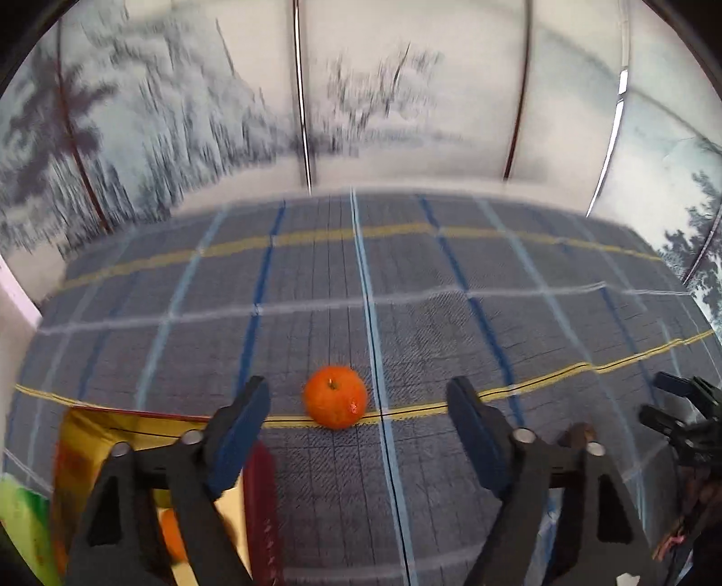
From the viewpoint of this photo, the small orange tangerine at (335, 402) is 6.7 inches away.
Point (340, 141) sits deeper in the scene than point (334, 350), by 9.8 inches.
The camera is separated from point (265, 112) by 15.6 inches.
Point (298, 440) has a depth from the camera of 7.1 inches.
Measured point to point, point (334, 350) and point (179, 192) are 19.1 inches apart.
